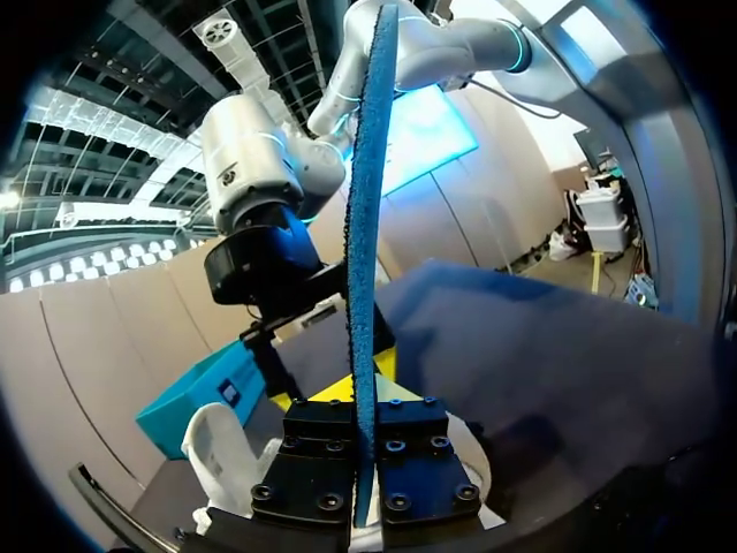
Out of the surface at (248,388) and the surface at (219,203), the one further from the camera is the surface at (248,388).
The distance between the lens and the surface at (275,143) is 214 millimetres.
In this image, the depth of the surface at (504,407) is roughly 188 millimetres.
How much farther the surface at (481,141) is than the surface at (524,322) from the camera: 1569 millimetres.
